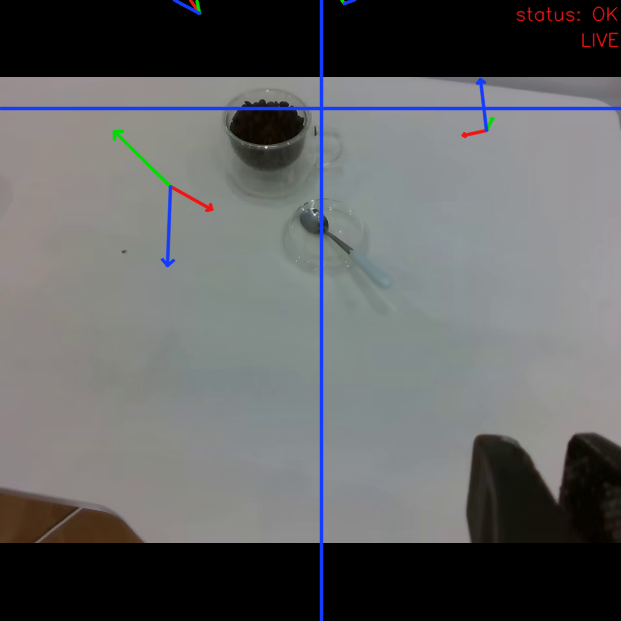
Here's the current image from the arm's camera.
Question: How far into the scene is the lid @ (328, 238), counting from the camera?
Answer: Roughly 59.1 cm.

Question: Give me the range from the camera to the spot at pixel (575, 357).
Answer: 52.6 cm, roughly.

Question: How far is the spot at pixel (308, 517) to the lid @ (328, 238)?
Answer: About 27.1 cm apart.

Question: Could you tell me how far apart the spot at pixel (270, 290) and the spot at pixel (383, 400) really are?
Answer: Roughly 15.0 cm in a straight line.

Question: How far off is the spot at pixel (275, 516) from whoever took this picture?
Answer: Estimated at 45.0 cm.

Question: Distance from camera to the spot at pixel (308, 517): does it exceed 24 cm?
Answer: yes

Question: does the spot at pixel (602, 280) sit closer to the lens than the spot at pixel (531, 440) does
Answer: no

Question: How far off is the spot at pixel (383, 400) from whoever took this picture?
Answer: Looks like 50.1 cm.

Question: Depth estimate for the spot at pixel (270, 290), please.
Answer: That's 55.7 cm.

